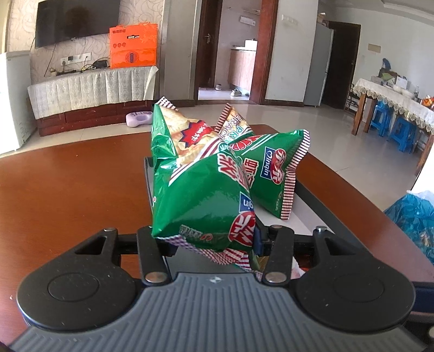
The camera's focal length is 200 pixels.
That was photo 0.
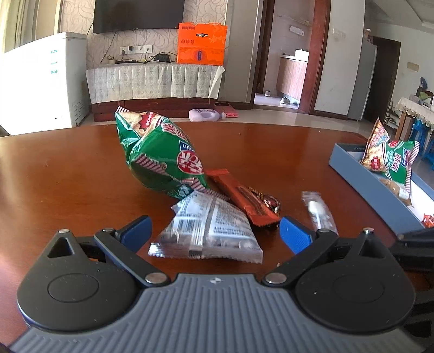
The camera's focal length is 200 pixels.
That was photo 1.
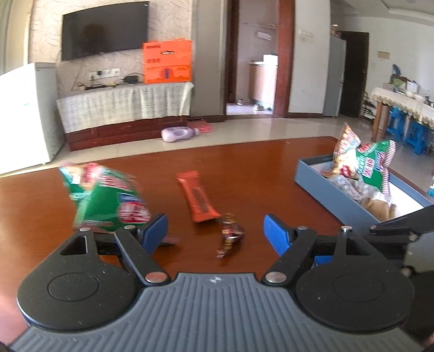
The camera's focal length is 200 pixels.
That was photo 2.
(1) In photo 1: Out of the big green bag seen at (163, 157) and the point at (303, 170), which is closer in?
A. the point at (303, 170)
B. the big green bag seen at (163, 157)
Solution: B
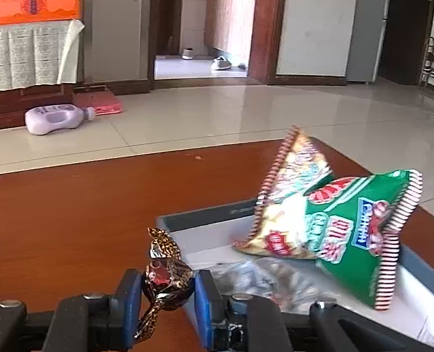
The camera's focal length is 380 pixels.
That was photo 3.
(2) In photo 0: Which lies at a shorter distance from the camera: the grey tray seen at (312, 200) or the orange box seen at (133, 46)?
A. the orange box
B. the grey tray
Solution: B
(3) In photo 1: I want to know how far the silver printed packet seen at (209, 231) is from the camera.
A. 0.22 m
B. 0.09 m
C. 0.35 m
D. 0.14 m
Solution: D
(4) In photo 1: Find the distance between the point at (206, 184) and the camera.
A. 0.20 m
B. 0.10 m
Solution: A
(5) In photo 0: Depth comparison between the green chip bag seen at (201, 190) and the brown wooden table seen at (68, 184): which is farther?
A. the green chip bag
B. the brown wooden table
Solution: B
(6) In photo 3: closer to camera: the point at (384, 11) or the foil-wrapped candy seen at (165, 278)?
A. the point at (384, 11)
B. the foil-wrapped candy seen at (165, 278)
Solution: B
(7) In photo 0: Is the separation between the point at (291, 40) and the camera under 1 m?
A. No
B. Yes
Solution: A
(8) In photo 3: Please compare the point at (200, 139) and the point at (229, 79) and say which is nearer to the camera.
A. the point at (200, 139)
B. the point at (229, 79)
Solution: A
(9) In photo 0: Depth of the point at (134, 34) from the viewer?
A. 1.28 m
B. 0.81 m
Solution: A
